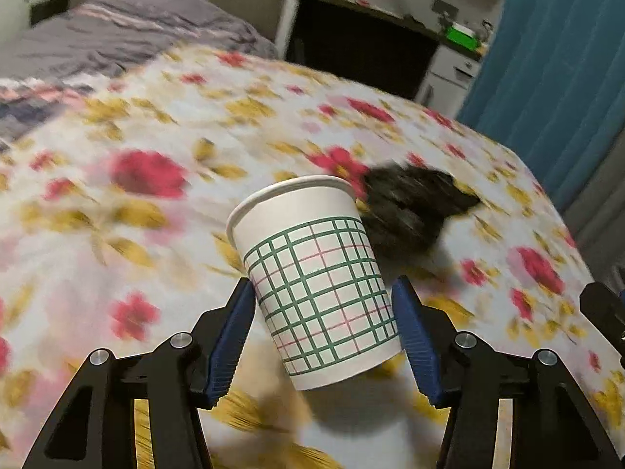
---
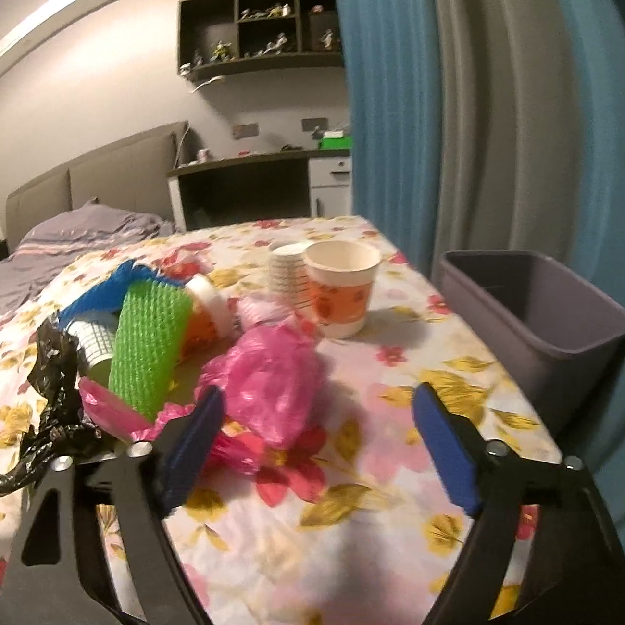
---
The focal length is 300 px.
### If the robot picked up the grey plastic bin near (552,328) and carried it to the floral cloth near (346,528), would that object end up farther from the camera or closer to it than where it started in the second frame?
closer

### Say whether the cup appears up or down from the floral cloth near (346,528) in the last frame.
up

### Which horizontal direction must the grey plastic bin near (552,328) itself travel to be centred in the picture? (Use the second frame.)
left

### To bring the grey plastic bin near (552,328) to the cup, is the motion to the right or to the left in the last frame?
left

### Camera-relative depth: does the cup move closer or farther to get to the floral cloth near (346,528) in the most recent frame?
closer

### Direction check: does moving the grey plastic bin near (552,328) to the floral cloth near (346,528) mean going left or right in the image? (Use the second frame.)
left

